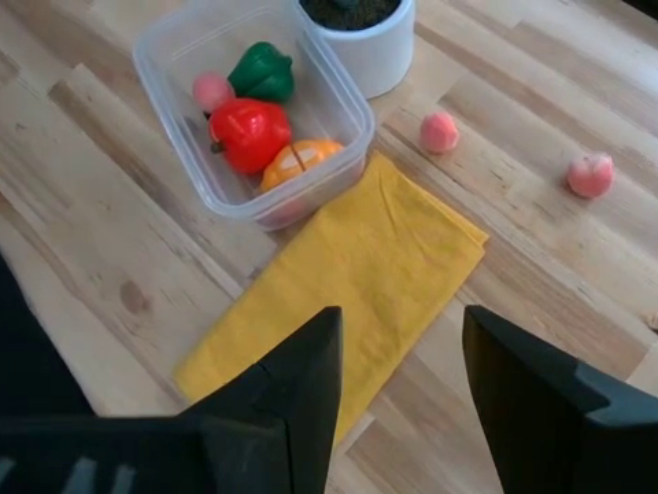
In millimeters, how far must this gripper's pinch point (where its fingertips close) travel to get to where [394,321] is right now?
218

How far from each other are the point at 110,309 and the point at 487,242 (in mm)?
303

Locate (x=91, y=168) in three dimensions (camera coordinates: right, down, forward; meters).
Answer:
(-0.209, -0.070, 0.411)

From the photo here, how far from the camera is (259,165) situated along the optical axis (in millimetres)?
350

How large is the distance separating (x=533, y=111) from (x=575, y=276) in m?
0.142

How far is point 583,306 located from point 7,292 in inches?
17.80

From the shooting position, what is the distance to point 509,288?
0.323 m

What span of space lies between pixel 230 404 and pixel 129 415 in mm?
326

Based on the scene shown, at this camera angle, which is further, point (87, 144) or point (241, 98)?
point (87, 144)

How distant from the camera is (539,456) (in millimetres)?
66

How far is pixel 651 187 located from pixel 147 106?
1.429ft

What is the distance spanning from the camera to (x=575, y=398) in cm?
5.9

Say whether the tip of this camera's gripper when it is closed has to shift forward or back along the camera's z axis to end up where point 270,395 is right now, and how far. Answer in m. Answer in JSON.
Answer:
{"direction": "back", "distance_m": 0.044}

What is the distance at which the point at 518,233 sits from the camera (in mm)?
333

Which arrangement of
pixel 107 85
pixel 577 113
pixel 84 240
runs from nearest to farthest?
pixel 577 113 → pixel 84 240 → pixel 107 85

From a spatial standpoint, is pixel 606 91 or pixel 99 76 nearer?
pixel 606 91

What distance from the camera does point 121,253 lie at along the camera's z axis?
382 mm

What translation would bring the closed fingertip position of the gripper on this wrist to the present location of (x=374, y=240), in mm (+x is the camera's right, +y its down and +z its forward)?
(16, -24, 232)

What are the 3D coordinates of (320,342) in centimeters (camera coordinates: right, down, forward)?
(-0.1, 1.8, 8.4)

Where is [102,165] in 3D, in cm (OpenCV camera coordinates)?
(-19.9, -7.2, 40.9)

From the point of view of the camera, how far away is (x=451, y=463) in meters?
0.300

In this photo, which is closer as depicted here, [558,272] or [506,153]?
[558,272]

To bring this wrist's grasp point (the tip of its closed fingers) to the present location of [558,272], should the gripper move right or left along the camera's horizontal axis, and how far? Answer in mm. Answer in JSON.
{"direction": "right", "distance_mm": 153}

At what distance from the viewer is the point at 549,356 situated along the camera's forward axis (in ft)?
0.241

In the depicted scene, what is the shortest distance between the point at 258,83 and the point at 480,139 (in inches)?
7.35

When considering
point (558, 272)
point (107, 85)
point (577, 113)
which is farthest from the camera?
point (107, 85)

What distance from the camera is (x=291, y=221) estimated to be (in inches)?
13.89
